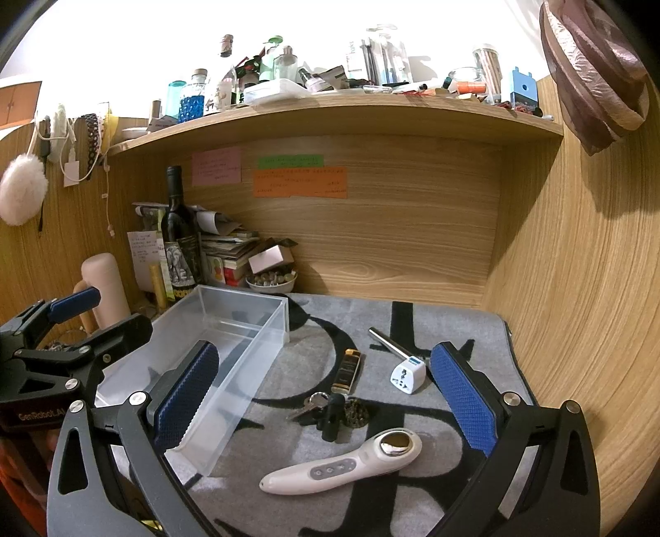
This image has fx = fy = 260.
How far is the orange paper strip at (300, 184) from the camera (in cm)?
53.8
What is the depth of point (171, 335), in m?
0.320
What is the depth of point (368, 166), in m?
0.460
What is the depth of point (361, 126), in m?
0.361
